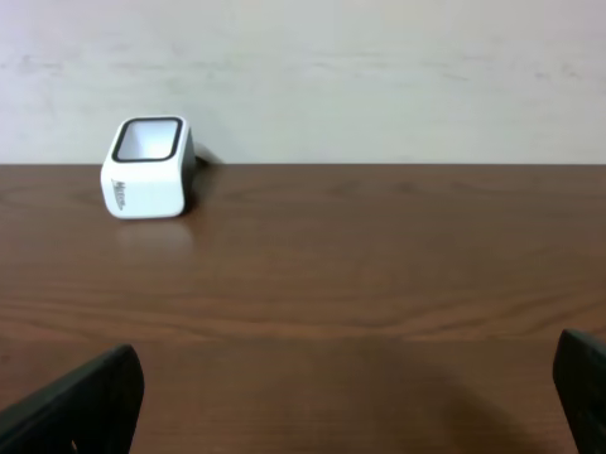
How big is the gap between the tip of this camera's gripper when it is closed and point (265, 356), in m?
0.230

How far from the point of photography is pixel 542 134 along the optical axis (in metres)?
0.564

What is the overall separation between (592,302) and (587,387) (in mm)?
331

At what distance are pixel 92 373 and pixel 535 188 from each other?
580mm

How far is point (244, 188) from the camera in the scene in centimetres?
56.1

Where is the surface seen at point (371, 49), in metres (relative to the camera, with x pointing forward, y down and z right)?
(0.528, -0.232, 0.091)

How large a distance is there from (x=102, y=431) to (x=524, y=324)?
33.0 cm

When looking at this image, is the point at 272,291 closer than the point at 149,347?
No

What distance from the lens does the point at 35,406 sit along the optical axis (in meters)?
0.069

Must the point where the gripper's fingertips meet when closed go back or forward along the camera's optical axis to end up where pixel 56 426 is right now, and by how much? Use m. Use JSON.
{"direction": "back", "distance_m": 0.025}

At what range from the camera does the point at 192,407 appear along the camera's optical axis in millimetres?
279

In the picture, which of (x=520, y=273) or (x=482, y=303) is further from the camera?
(x=520, y=273)

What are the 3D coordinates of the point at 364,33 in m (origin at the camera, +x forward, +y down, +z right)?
(0.519, -0.249, 0.079)

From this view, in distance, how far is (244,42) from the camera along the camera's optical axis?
21.23 inches

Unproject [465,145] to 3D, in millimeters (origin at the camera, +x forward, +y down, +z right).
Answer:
(584, -120, 239)

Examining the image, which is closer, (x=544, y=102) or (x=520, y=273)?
(x=520, y=273)

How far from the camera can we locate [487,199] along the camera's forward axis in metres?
0.508

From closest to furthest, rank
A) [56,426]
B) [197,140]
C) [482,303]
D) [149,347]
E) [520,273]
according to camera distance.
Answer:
[56,426] → [149,347] → [482,303] → [520,273] → [197,140]

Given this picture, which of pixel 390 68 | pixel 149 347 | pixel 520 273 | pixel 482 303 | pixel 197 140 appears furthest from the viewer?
pixel 197 140

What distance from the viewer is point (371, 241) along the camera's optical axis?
1.433ft

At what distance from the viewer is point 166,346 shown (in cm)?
32.7

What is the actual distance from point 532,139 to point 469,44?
171 millimetres

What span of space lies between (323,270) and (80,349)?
0.210 meters

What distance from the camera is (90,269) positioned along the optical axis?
0.417 m

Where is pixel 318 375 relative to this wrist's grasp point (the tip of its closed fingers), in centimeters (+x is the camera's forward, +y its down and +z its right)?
(20.1, 7.2, 0.4)

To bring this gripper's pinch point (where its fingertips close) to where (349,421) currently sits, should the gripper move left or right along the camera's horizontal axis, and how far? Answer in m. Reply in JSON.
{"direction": "right", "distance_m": 0.022}

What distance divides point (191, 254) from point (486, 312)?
29.1 centimetres
